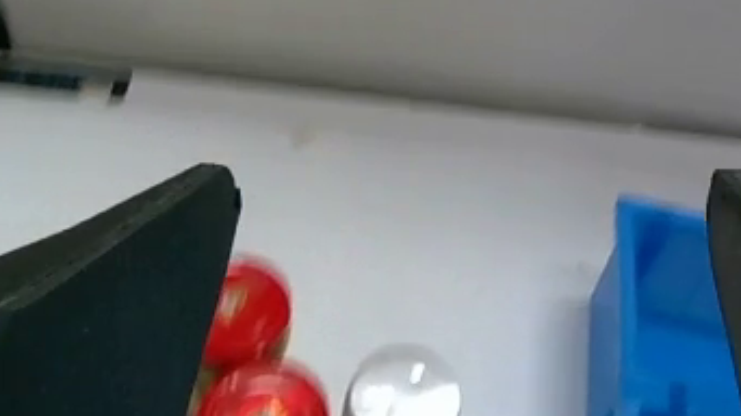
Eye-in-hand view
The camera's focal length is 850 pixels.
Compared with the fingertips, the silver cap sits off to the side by 0.042 m to the left.
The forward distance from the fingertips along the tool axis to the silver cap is 0.075 m.
